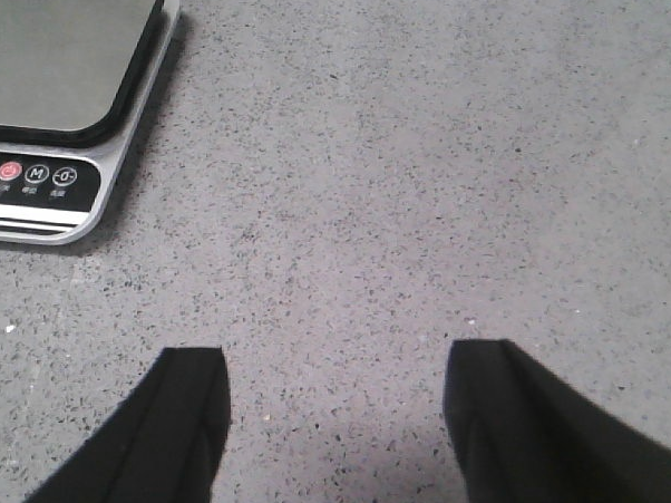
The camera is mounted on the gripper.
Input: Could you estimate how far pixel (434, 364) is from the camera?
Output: I'd say 25.9 centimetres.
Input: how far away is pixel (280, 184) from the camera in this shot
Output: It's about 31.1 centimetres away.
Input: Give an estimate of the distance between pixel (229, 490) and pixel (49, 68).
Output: The distance is about 24.1 centimetres.
